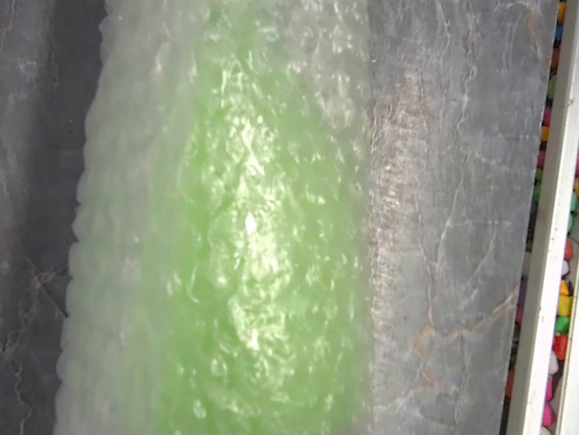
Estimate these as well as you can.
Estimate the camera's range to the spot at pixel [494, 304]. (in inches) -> 8.4 inches
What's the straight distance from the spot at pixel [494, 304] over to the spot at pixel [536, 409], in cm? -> 5.1 centimetres
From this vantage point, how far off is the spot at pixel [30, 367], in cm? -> 17.2 centimetres
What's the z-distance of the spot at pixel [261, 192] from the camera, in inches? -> 4.3 inches
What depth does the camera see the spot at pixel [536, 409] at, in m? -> 0.218 metres
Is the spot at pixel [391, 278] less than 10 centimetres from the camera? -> no
